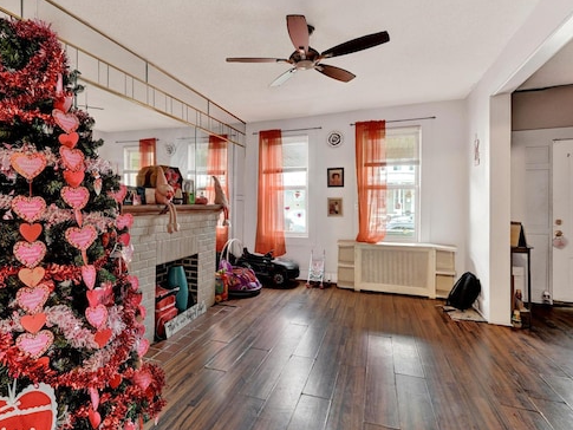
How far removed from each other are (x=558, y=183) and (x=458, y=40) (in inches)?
102

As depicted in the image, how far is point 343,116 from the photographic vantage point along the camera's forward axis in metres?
5.15

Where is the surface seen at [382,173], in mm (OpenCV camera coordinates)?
(1373, -629, 4874)

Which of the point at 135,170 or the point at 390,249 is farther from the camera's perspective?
the point at 135,170

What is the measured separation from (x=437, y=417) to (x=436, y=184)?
3458mm

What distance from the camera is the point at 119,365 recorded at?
119cm

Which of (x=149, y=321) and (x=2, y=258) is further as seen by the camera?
(x=149, y=321)

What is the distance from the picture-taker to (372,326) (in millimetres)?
3489

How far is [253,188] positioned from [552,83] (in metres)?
4.17

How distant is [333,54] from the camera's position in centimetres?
246

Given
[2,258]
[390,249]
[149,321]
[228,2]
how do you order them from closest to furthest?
1. [2,258]
2. [228,2]
3. [149,321]
4. [390,249]

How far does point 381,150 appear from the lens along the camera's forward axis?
488 centimetres

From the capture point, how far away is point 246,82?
3.69 metres

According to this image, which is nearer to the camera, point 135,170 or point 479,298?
point 479,298

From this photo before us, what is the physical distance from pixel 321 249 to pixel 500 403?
326 centimetres

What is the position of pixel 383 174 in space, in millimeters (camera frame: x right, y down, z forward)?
(1390, -612, 4877)

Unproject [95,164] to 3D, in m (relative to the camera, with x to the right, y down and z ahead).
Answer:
(-0.73, -0.19, 1.13)

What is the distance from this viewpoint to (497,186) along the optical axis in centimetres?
357

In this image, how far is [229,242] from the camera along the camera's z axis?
5.03 m

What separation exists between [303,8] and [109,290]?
7.50 ft

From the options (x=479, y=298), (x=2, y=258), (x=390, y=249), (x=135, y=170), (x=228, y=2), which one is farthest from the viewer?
(x=135, y=170)

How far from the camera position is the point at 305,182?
542cm

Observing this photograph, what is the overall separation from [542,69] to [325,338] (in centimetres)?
362
